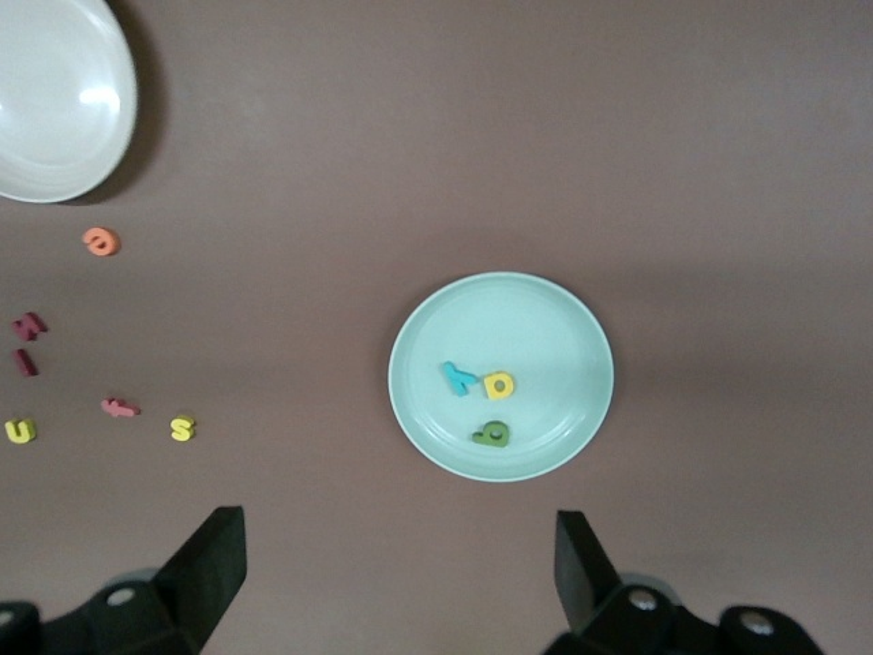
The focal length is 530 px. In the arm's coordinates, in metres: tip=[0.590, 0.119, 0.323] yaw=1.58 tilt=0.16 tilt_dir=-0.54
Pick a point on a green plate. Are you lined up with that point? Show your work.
Green plate: pixel (554, 336)
Where the gripper would land: (453, 307)
Error right in the picture ≈ 0.090 m
Error up in the picture ≈ -0.027 m
Picture right, in the arm's axes = (cos(yaw), sin(yaw)) = (cos(1.58), sin(1.58)) = (-0.009, 1.000)
Picture up, in the arm's axes = (-sin(yaw), cos(yaw)) = (-1.000, -0.009)
Move = error right · picture right + error up · picture up = 0.090 · (-0.009, 1.000) + (-0.027) · (-1.000, -0.009) = (0.026, 0.090) m
Goal = tip + move = (0.590, 0.119) + (0.026, 0.090) = (0.616, 0.209) m
Length of the move = √(0.026² + 0.090²) = 0.094 m
Lined up (within 0.02 m)? 0.094 ≥ 0.02, so no
